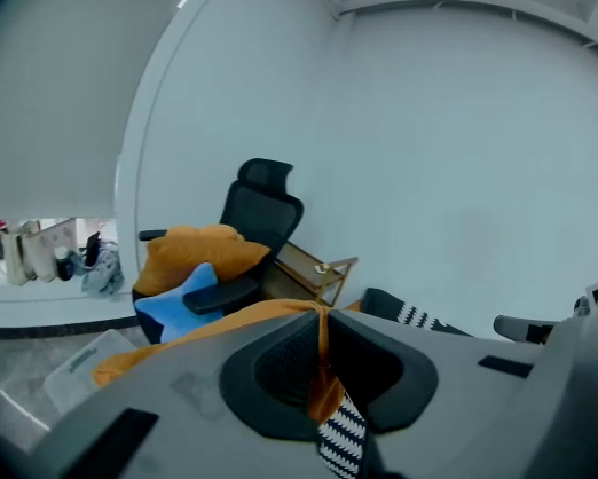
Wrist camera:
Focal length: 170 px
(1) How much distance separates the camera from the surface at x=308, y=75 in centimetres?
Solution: 92.1 centimeters.
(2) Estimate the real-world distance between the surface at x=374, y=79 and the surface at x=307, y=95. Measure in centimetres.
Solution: 47.1 centimeters.
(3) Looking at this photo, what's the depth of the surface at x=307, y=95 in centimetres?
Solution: 99.9 centimeters.
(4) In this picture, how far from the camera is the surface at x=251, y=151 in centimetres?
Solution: 95.3 centimeters.
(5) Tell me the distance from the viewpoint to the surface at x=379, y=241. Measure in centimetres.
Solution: 87.3 centimeters.
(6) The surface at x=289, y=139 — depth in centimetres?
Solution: 108.0 centimeters.
